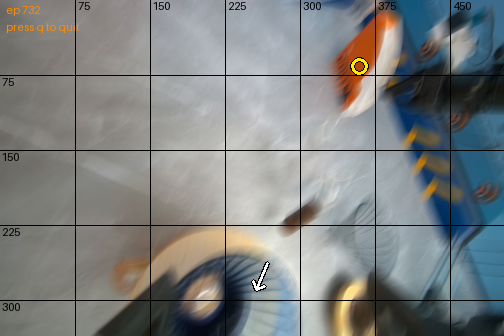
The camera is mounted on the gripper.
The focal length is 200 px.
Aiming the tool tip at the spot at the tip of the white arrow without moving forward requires 0.010 m to the left and 0.058 m down.
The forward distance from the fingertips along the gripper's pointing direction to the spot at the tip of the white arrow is 0.036 m.
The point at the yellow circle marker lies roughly 0.448 m from the fingertips.
